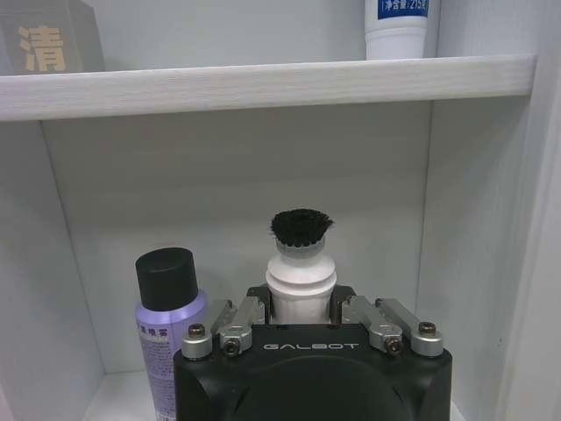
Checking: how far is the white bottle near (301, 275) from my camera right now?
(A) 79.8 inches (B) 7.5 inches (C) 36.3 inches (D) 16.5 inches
B
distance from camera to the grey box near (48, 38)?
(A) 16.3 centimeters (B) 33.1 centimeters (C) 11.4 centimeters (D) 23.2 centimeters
A
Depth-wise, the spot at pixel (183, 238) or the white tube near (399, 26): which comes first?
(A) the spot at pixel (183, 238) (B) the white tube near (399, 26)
B
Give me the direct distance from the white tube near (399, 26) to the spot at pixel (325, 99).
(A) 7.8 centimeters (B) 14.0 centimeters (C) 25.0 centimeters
A
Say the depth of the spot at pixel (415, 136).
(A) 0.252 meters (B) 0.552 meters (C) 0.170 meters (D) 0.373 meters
A
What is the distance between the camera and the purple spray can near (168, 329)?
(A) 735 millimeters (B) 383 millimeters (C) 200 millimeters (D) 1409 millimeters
C
